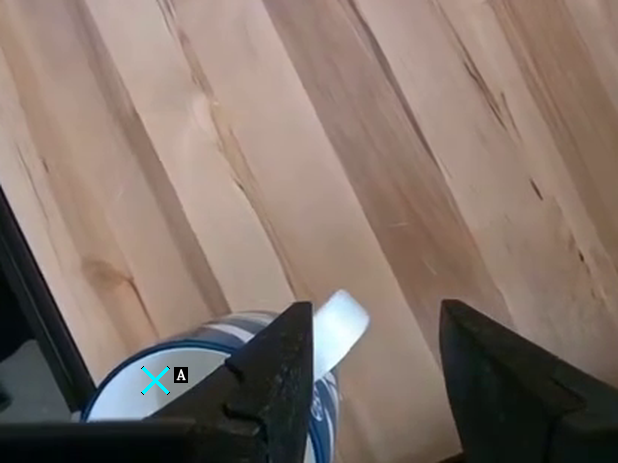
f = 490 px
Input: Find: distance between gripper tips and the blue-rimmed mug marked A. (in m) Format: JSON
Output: {"result_m": 0.106}
